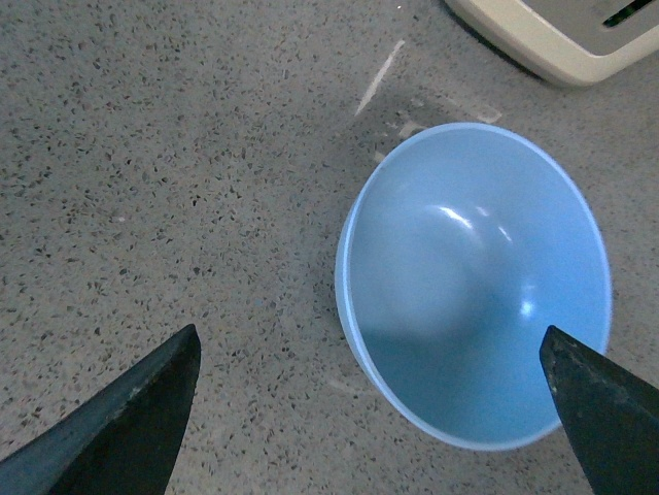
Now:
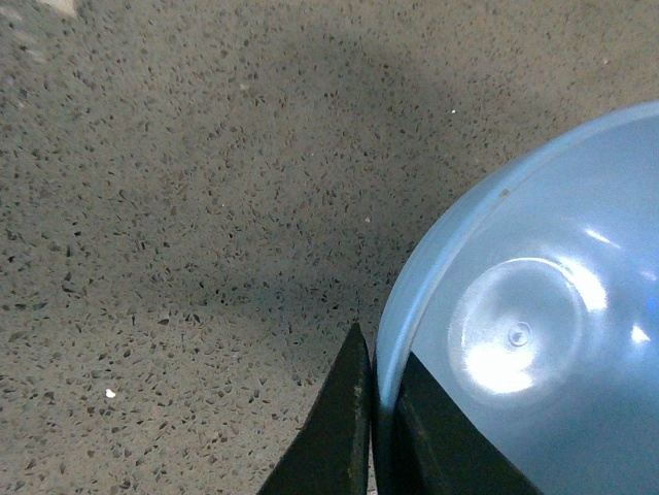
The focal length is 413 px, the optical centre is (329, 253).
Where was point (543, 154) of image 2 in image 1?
moved
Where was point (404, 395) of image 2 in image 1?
on the gripper
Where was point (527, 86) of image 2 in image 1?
out of view
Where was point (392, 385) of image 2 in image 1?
on the gripper
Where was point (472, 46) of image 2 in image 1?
out of view
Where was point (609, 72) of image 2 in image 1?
out of view
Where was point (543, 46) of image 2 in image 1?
out of view
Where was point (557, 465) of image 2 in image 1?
out of view
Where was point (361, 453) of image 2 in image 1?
on the gripper
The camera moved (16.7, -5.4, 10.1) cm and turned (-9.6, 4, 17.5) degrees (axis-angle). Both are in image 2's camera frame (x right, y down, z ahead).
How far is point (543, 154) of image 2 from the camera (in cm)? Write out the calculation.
Same point in image 1: it moved, so can't triangulate
Estimated depth ≈ 7.6 cm
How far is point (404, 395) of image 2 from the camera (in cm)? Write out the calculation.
Same point in image 1: it moves with the camera, so can't triangulate
Estimated depth ≈ 7.4 cm
